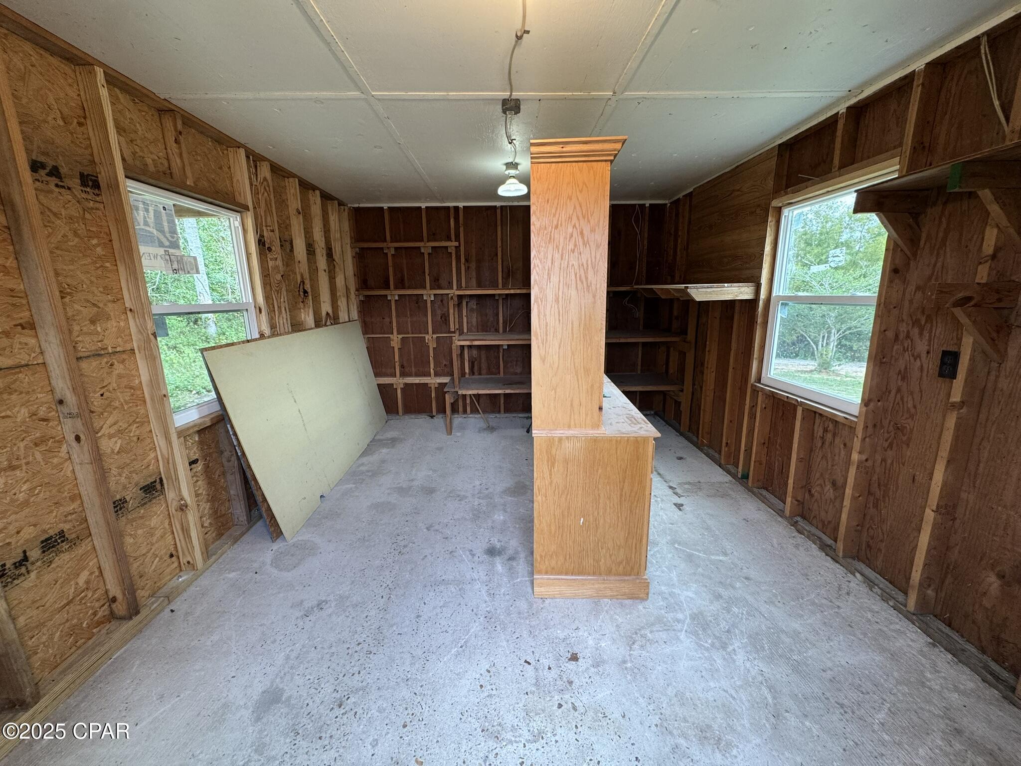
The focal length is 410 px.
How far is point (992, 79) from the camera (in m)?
1.49
